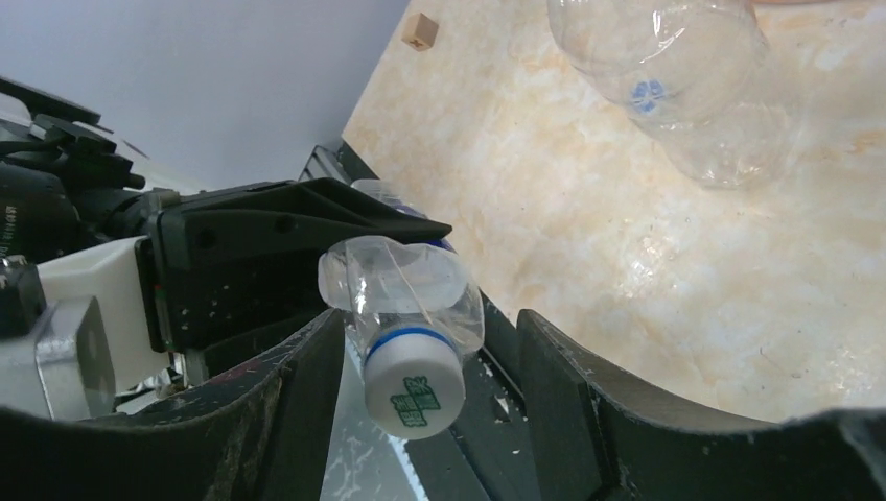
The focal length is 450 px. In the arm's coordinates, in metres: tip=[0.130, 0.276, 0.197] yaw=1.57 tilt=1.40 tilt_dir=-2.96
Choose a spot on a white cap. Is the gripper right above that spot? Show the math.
White cap: pixel (414, 378)
Where the gripper would land: (431, 315)
Offset right in the image ~ 0.004 m
Offset up in the image ~ -0.022 m
Image right, in the arm's axes = (cos(yaw), sin(yaw)) = (cos(1.57), sin(1.57)) = (0.001, 1.000)
Image up, in the arm's axes = (-sin(yaw), cos(yaw)) = (-1.000, 0.001)
Move = offset right * image right + offset up * image up = 0.004 * (0.001, 1.000) + (-0.022) * (-1.000, 0.001) = (0.022, 0.004) m
New position = tip + move = (0.130, 0.276) + (0.022, 0.004) = (0.152, 0.280) m
Distance to move = sqrt(0.022**2 + 0.004**2) = 0.022 m
Lined up (within 0.02 m)? 0.022 >= 0.02, so no
